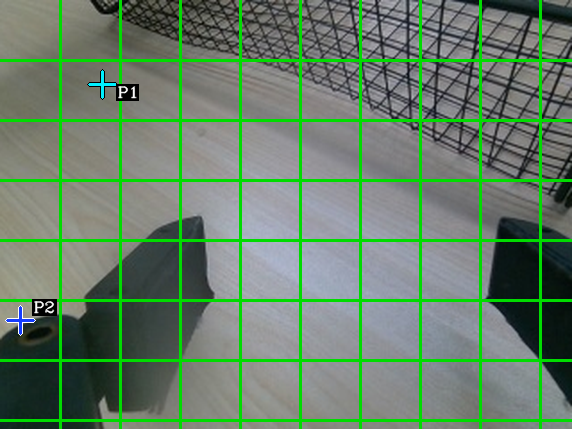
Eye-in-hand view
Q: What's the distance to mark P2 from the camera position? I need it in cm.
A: 19.2 centimetres
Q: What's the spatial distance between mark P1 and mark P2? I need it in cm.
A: 17.1 centimetres
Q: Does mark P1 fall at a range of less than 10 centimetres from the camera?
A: no
